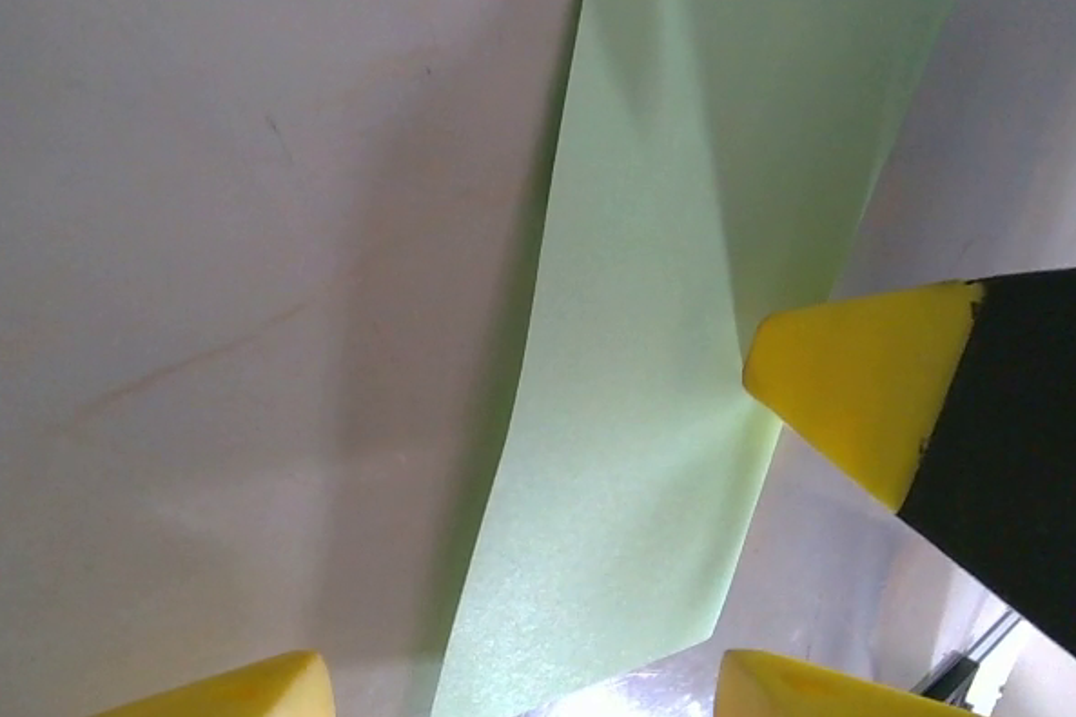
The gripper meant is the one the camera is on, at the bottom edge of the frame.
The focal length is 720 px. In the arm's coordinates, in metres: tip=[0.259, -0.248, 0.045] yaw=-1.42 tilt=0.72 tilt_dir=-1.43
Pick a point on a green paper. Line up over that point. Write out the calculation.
Green paper: pixel (733, 115)
Going straight down, the gripper lands at: (401, 583)
Offset right in the image ≈ 0.074 m
Offset up in the image ≈ 0.066 m
Image right, in the arm's axes = (cos(yaw), sin(yaw)) = (cos(-1.42), sin(-1.42)) = (0.150, -0.989)
Image up, in the arm's axes = (-sin(yaw), cos(yaw)) = (0.989, 0.150)
Move = offset right × image right + offset up × image up = 0.074 × (0.150, -0.989) + 0.066 × (0.989, 0.150) = (0.076, -0.063) m
New position = tip + move = (0.259, -0.248) + (0.076, -0.063) = (0.335, -0.311) m
Length of the move = √(0.076² + (-0.063)²) = 0.099 m
Lined up to begin with (within 0.02 m)? 0.099 ≥ 0.02, so no
